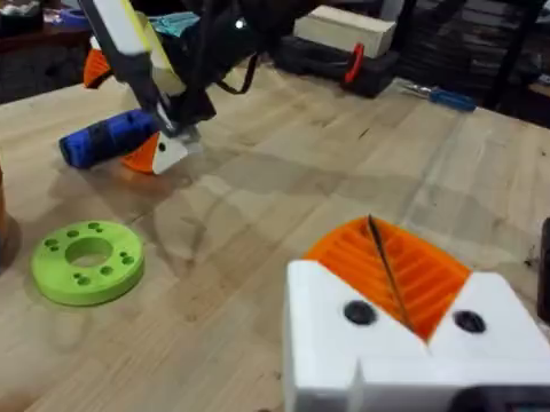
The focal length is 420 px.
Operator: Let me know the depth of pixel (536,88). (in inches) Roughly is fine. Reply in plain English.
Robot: The depth at pixel (536,88) is 72 in.
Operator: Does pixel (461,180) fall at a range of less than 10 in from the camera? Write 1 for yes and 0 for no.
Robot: 0
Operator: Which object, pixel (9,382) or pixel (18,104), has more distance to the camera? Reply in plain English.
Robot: Ranking pixel (9,382) and pixel (18,104) by depth, the farther comes out as pixel (18,104).
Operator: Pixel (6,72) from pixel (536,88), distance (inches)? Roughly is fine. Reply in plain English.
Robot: The real-world distance between pixel (6,72) and pixel (536,88) is approximately 90 in.
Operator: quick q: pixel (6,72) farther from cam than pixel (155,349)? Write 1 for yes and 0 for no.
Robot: 1
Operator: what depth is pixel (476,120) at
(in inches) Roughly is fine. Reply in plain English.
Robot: The estimated depth of pixel (476,120) from the camera is 33 in.
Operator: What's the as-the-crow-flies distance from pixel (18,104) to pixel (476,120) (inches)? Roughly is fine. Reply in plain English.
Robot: The straight-line distance between pixel (18,104) and pixel (476,120) is 32 in.
